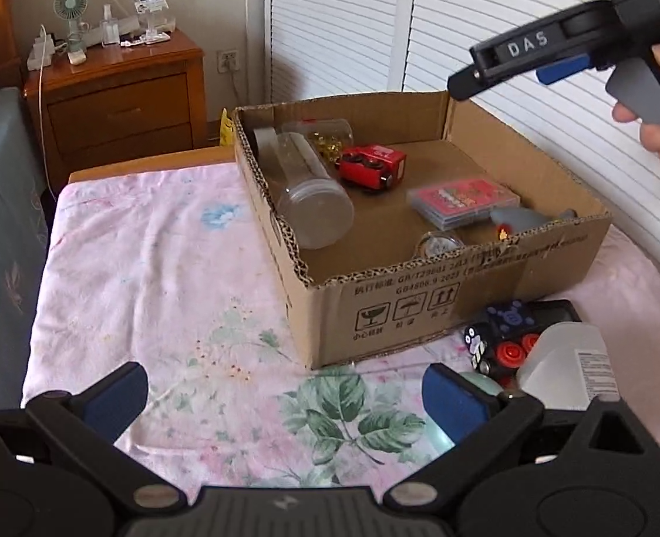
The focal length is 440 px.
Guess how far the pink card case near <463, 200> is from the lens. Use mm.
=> approximately 362 millimeters
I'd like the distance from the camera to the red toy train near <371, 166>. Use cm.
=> approximately 37.6 centimeters
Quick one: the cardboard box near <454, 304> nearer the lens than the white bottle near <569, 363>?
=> no
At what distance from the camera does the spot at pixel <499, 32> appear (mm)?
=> approximately 600 millimeters
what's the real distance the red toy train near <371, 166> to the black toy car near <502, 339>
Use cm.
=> approximately 19.0 centimeters
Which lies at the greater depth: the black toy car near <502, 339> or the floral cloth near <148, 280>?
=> the floral cloth
